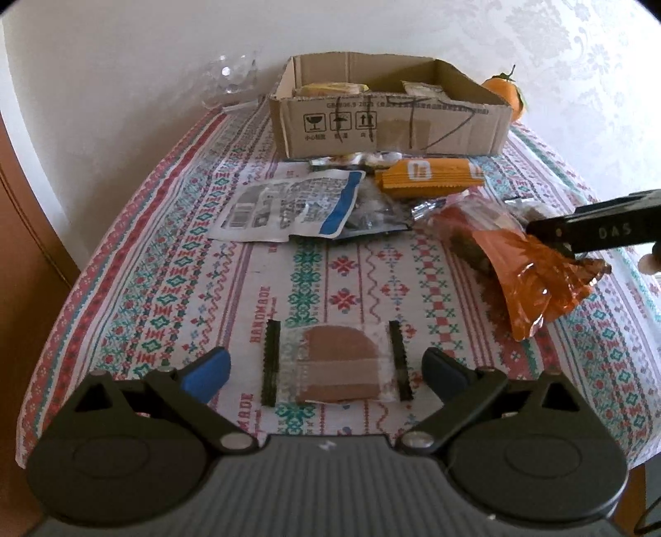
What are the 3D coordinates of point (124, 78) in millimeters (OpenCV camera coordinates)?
(-398, -390, 406)

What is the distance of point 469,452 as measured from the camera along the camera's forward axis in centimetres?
5.2

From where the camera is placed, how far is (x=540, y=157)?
326 millimetres

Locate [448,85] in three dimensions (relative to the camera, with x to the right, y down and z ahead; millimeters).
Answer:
(191, -302, 386)

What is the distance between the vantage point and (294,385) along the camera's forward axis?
0.148 metres

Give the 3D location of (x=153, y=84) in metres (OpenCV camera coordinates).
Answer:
(-0.332, -0.369, 0.428)

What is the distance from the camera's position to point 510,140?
0.356m

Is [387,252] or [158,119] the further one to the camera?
[158,119]

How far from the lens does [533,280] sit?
6.37 inches

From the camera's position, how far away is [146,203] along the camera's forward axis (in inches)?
10.61

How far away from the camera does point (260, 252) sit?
21.4 centimetres

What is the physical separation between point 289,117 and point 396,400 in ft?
0.820

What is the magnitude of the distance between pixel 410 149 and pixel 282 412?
10.65 inches

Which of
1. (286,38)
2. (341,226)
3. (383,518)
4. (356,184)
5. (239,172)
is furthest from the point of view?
(286,38)

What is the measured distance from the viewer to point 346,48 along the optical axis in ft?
1.333

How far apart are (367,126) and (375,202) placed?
0.103 metres

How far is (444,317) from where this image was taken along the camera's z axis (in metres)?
0.172

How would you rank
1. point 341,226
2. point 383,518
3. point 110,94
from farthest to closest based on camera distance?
point 110,94, point 341,226, point 383,518

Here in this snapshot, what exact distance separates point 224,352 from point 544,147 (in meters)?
0.494

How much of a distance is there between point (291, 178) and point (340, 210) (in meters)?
0.076

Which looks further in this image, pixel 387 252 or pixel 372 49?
pixel 372 49

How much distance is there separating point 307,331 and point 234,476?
0.121 metres

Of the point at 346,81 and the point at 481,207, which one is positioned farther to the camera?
the point at 346,81
